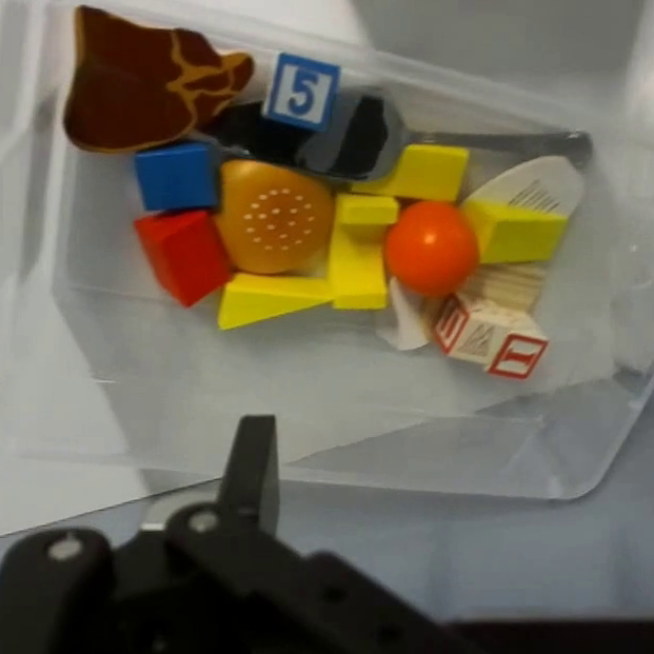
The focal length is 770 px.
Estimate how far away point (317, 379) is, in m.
0.492
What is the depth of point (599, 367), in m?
0.528
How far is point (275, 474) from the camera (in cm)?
14.9
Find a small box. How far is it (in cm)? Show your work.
Pixel: (174, 169)
Opposite edges: (137, 178), (216, 175)
Apparent size = √((216 − 137)² + (178 − 175)²) = 79 px
Physical size ≈ 3.8 cm
Depth = focal length × physical size ÷ apparent size = 770 × 3.8 ÷ 79 = 37.0 cm
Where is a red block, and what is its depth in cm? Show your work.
Pixel: (178, 235)
Opposite edges: (168, 213), (204, 296)
Apparent size = √((204 − 168)² + (296 − 213)²) = 90 px
Physical size ≈ 4.6 cm
Depth = focal length × physical size ÷ apparent size = 770 × 4.6 ÷ 90 = 39.4 cm
